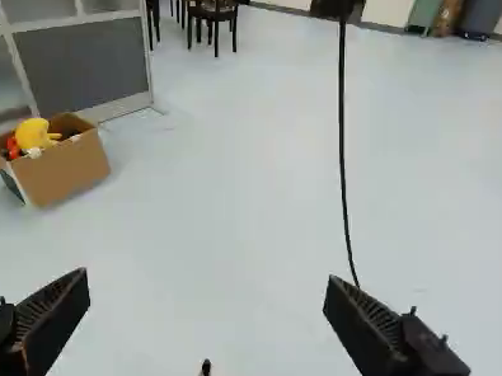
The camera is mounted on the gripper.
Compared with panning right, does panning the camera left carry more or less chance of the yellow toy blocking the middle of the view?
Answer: more
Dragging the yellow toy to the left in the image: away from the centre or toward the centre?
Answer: away from the centre
